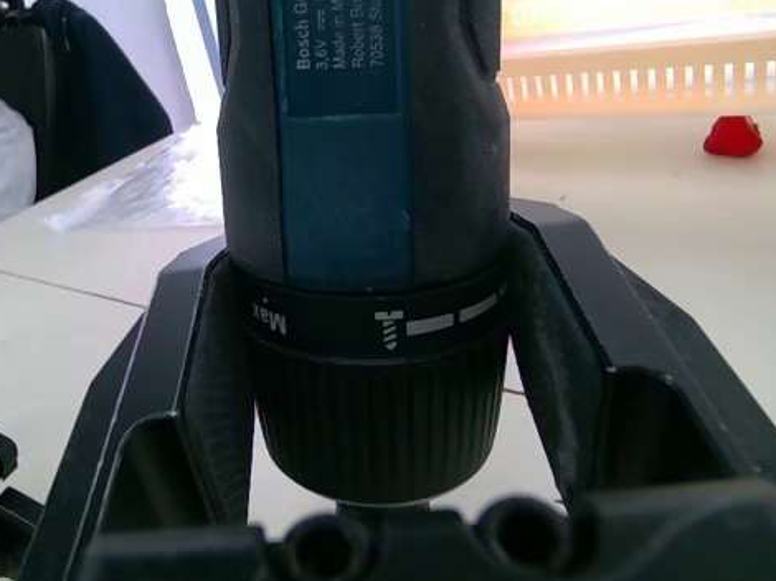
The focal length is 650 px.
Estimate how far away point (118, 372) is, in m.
0.068
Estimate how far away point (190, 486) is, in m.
0.063
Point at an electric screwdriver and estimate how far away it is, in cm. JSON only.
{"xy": [365, 126], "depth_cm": 7.0}
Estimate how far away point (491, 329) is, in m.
0.082
